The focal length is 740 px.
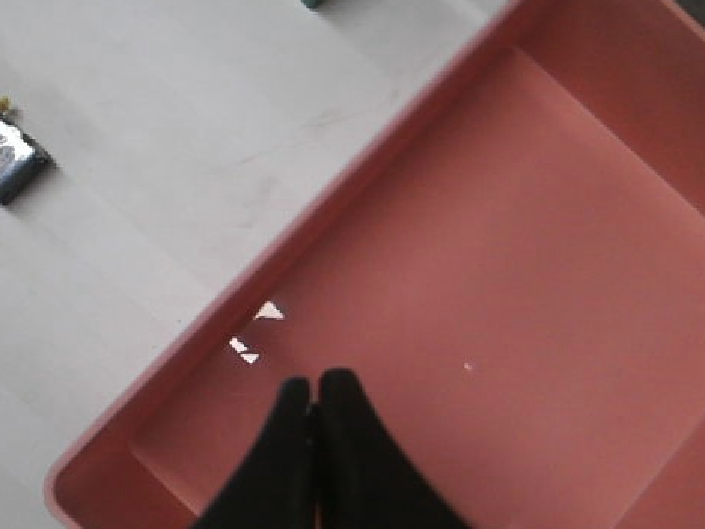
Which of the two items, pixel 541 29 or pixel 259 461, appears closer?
pixel 259 461

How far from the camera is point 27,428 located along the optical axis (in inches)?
13.75

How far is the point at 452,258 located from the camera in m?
0.38

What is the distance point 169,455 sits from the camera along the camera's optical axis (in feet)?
1.17

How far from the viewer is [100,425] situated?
270 millimetres

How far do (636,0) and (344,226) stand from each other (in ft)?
0.53

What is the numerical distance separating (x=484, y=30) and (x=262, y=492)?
23.4 centimetres

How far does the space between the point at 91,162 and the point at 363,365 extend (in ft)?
0.55

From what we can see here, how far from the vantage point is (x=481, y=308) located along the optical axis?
37.7cm

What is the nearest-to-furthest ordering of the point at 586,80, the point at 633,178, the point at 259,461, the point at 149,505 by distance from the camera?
the point at 259,461
the point at 149,505
the point at 586,80
the point at 633,178

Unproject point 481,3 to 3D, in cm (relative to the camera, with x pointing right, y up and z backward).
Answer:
(6.8, 13.7, -38.7)

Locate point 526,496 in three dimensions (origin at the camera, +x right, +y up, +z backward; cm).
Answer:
(8.6, -11.4, -37.6)

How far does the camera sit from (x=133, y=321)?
358 mm

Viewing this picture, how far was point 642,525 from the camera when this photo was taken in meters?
0.37

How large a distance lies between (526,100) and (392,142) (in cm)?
10.7

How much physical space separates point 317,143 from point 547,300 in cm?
14.2

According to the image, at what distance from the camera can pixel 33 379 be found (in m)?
0.35

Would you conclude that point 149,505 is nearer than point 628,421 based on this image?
Yes

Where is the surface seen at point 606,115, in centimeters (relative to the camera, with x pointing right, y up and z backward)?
(12.7, 7.5, -37.4)

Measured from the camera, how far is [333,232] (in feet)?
1.21

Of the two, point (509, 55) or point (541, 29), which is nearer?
point (541, 29)

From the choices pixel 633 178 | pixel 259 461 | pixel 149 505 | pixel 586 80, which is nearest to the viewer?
pixel 259 461

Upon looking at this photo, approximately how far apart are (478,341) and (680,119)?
0.14 metres
